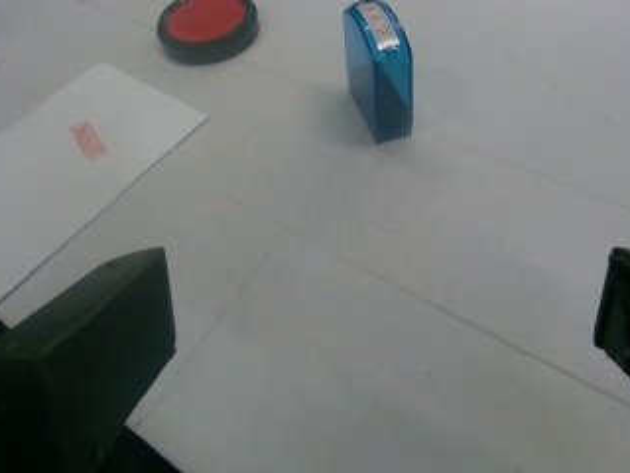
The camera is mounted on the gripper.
- How far is pixel (300, 42) from me, looking through this camera, in centimetres? Answer in JSON.
- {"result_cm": 29.3}
- Hey, which is nearer the camera, pixel (554, 292) or pixel (231, 24)? Answer in JSON.
- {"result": "pixel (554, 292)"}
- How far does pixel (296, 243) lie from the point of view of this shot, in centimetres? Answer in JSON.
- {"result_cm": 21.1}
